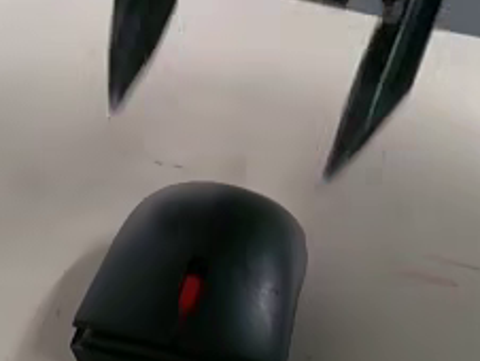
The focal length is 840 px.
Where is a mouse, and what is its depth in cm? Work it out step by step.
Position in the image: (185, 315)
Edges: (102, 263), (293, 314)
Size in the image = √((293 − 102)² + (314 − 263)²) = 198 px
Actual size ≈ 5.9 cm
Distance = focal length × actual size ÷ size in the image = 840 × 5.9 ÷ 198 = 25.0 cm
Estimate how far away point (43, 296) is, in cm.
26.6
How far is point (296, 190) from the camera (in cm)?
37.6
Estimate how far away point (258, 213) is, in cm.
27.9
